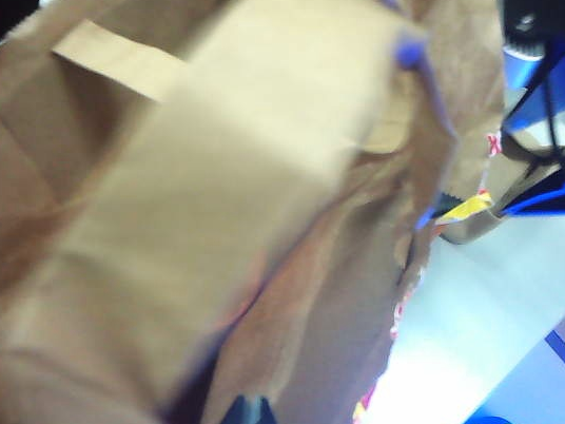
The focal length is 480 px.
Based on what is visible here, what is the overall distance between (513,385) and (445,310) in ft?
2.906

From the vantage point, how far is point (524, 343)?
1.363 feet

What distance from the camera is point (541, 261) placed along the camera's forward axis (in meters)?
0.453

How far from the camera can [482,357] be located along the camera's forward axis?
40.8cm

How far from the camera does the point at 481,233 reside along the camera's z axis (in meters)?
0.450

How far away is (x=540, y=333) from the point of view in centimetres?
42.1

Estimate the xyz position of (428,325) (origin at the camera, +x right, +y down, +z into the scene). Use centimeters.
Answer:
(12.8, 10.0, 41.7)

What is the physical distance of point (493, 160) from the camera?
1.601 ft

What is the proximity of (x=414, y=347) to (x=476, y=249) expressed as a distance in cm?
11.8

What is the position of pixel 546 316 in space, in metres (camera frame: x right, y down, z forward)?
(0.239, 0.095, 0.428)

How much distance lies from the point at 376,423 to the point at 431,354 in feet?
0.245

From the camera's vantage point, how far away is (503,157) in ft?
1.614

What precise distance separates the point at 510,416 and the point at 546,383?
12.9 centimetres

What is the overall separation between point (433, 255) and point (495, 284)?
0.201 feet

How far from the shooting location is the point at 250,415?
0.086 metres

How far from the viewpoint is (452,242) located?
0.454 meters

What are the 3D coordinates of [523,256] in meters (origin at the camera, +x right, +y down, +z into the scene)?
(0.231, 0.043, 0.453)
